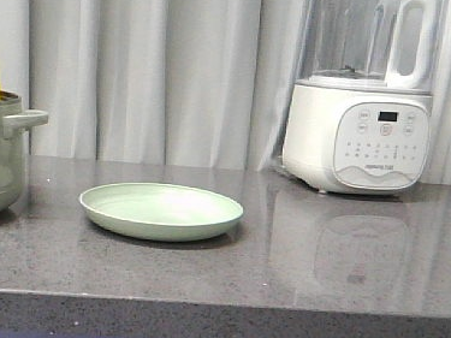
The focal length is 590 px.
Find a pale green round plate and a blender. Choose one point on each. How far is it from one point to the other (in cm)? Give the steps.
Pale green round plate: at (156, 212), depth ≈ 75.9 cm
Blender: at (360, 111), depth ≈ 89.2 cm
Difference in the image plane ≈ 34.2 cm
Depth difference = 89.2 - 75.9 = 13.3 cm
Distance = sqrt(difference in the image plane^2 + depth difference^2) = sqrt(34.2^2 + 13.3^2) = 36.7 cm
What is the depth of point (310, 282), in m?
0.585
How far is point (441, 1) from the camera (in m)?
0.898
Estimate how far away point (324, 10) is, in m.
1.010
